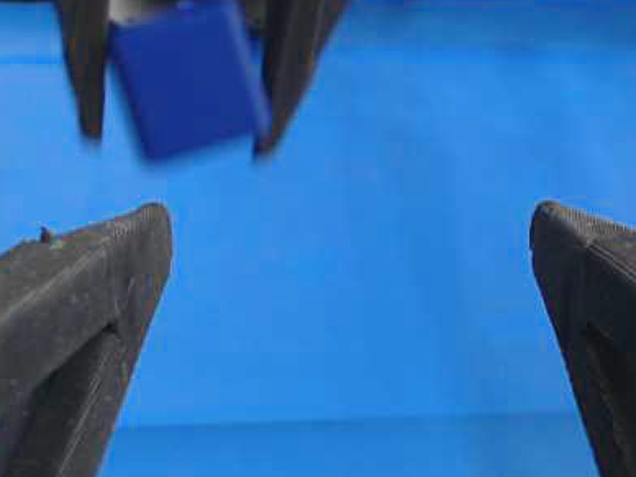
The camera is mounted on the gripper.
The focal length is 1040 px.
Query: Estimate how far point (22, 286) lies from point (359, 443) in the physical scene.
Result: 37.0 cm
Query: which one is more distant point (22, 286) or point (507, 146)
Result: Point (507, 146)
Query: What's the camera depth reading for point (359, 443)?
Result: 47.5 cm
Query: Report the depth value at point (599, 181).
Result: 60.1 cm
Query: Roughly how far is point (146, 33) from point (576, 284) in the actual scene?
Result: 11.4 cm
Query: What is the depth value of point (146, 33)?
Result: 21.6 cm
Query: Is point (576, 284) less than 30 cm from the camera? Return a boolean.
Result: True
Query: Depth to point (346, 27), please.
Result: 67.5 cm
